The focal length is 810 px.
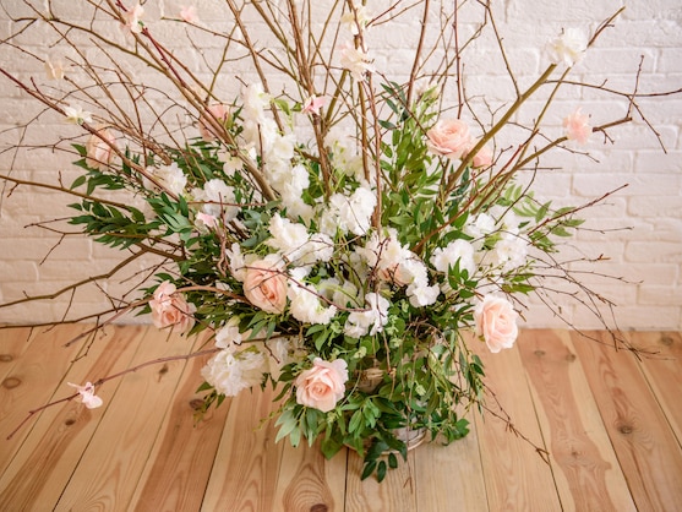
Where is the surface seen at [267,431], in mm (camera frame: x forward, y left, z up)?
(1698, 154, -368)

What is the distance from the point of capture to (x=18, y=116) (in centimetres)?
197

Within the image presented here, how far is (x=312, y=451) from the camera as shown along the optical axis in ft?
5.33

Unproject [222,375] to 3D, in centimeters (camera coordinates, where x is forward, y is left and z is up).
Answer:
(136, 20, -20)

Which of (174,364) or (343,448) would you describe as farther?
(174,364)

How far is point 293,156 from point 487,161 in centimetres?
32

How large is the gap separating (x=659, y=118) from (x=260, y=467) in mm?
1200

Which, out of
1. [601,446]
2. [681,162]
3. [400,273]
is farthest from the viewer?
[681,162]

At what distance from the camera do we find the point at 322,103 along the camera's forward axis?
1.12 m

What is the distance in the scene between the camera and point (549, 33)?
6.01ft

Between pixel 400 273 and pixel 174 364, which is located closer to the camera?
pixel 400 273

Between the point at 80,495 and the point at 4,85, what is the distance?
1001mm

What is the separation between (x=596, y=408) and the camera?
69.0 inches

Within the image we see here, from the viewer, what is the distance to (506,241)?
4.28ft

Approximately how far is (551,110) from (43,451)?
1.34m

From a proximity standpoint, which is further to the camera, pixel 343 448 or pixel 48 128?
pixel 48 128

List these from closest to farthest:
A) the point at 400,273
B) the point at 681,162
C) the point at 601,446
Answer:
the point at 400,273, the point at 601,446, the point at 681,162

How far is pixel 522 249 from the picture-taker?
1.31m

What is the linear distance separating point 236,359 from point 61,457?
0.51 m

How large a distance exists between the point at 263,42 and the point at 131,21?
83 cm

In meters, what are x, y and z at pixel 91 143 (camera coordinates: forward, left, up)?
(1.37, 0.42, 0.19)

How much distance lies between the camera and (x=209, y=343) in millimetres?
2051

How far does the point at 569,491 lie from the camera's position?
1499mm
